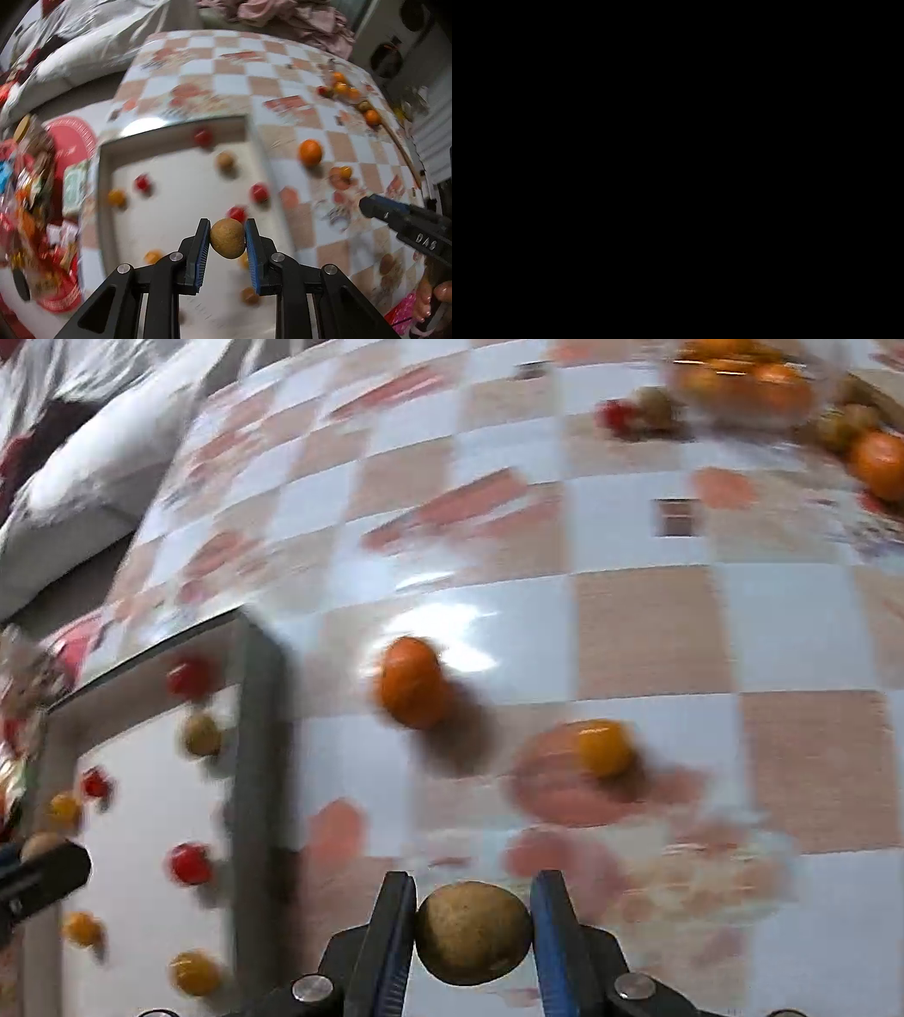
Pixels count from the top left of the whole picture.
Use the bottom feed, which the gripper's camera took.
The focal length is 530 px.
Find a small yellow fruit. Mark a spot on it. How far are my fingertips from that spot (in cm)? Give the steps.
Where the fingertips would meet: at (474, 901), depth ≈ 12.9 cm
Small yellow fruit: at (604, 747), depth ≈ 17.9 cm
Forward = object depth − fingertip depth = 17.9 − 12.9 = 5.0 cm
Right of the fingertips ≈ 4.5 cm
Down from the fingertips ≈ -3.9 cm
Distance = √(forward² + right² + down²) = √(5.0² + 4.5² + (-3.9)²) = 7.8 cm
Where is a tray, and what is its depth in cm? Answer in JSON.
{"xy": [260, 720], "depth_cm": 23.1}
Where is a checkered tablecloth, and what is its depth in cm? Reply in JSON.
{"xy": [656, 617], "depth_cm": 20.7}
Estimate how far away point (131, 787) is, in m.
0.275
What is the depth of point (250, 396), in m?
0.421
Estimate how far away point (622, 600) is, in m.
0.215
